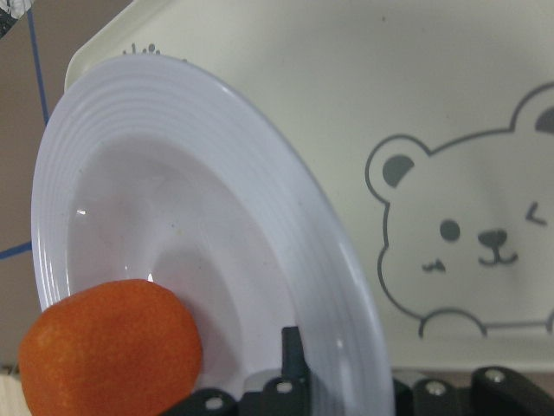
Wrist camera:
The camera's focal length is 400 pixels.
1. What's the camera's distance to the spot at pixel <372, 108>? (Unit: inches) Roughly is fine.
approximately 8 inches
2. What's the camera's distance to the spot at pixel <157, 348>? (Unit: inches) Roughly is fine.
approximately 7 inches
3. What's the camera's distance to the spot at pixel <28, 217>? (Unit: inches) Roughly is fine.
approximately 18 inches
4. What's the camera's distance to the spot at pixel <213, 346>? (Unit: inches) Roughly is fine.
approximately 7 inches
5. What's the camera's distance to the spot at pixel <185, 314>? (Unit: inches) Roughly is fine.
approximately 7 inches
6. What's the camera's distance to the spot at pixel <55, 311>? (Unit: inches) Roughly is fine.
approximately 6 inches
